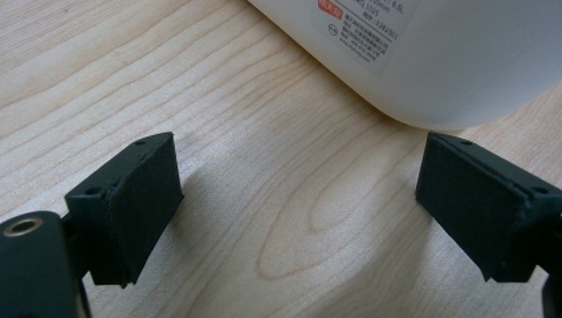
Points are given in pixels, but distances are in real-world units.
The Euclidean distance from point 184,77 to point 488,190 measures 12 cm.
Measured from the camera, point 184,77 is 13 cm away.
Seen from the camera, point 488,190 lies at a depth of 7 cm.
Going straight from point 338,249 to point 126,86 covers 11 cm.
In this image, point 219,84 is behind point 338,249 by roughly 2 cm.
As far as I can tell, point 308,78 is 13 cm from the camera.
